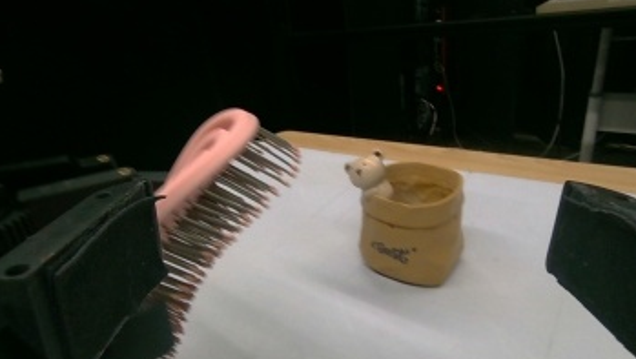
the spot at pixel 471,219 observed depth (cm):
37.8
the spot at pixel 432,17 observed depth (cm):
196.3
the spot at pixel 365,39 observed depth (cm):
126.5
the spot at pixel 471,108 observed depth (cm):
190.9
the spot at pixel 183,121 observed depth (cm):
137.2
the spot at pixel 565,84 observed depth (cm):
151.8
